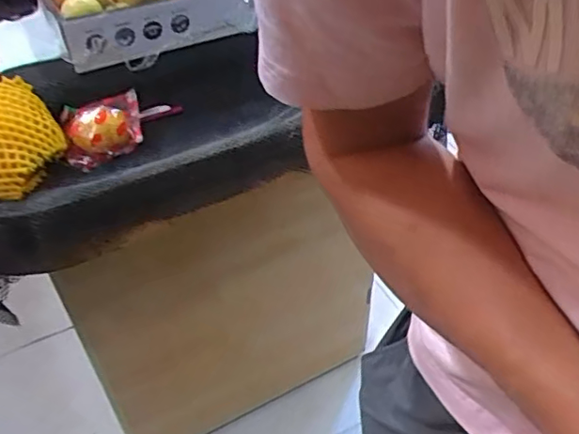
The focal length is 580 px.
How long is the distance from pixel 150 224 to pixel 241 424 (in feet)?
2.695

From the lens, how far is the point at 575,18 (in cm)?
18.7

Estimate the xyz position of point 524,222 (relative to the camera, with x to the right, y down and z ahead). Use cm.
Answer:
(13.3, 0.3, 32.8)

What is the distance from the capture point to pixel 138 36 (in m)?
0.767

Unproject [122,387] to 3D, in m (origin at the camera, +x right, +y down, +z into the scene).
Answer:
(-0.328, 0.335, 1.141)

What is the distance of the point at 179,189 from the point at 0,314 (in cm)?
30.7

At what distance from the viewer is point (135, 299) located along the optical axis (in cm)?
105.0

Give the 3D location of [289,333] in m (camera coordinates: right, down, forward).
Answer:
(0.001, 0.261, 1.307)

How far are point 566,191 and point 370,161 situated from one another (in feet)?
0.398

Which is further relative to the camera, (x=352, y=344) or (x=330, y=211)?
(x=352, y=344)

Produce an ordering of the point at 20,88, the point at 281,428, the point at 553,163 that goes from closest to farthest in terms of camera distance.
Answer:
the point at 553,163, the point at 20,88, the point at 281,428

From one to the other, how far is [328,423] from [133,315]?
1.898ft

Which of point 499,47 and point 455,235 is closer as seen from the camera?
point 499,47

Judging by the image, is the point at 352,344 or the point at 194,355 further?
the point at 352,344

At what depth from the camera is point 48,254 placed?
2.470 feet

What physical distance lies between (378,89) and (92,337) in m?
0.873

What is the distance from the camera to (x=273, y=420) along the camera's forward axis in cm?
142.0

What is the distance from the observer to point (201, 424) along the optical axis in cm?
135.3

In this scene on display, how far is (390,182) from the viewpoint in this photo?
357mm

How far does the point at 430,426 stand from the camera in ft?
1.638

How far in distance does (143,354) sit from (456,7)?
103.8 cm

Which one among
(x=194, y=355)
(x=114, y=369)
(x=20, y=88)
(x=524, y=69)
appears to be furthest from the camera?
(x=194, y=355)

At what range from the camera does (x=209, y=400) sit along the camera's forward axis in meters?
1.326
